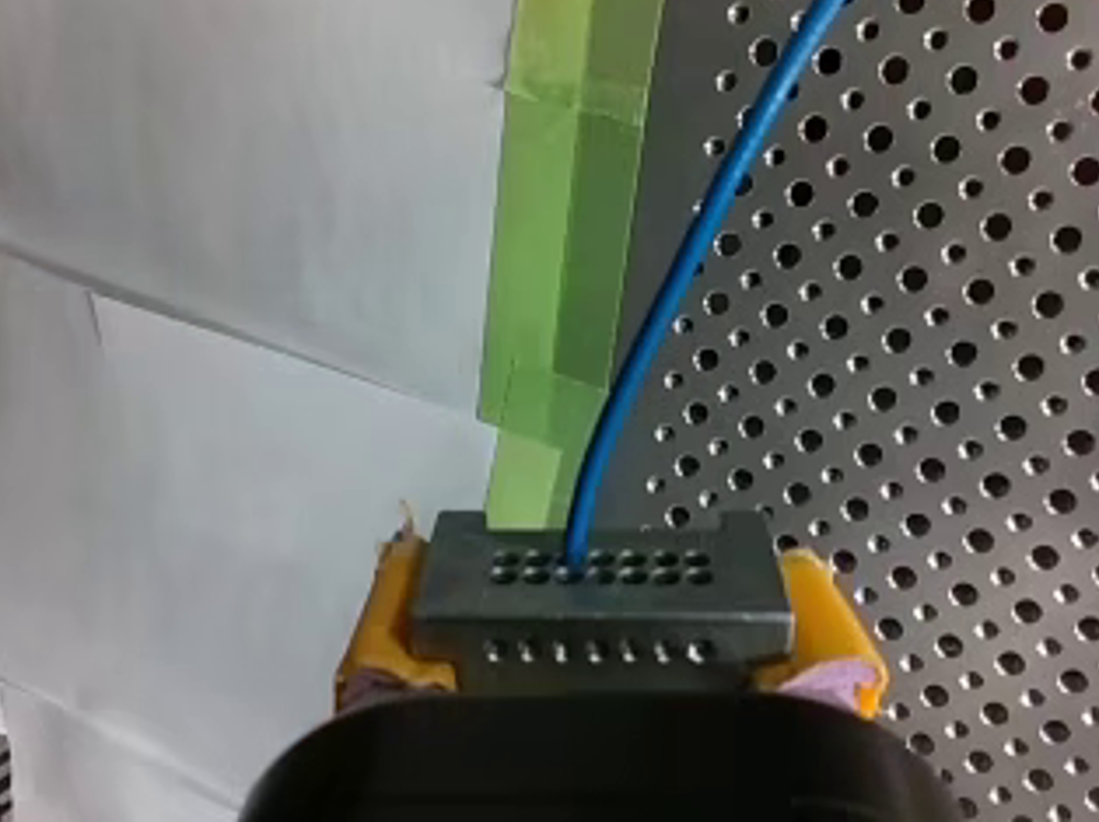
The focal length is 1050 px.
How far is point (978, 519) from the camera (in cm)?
34.8
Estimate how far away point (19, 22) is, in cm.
43.4
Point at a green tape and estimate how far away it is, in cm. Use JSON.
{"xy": [582, 43], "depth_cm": 34.9}
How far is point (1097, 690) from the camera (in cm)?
35.1
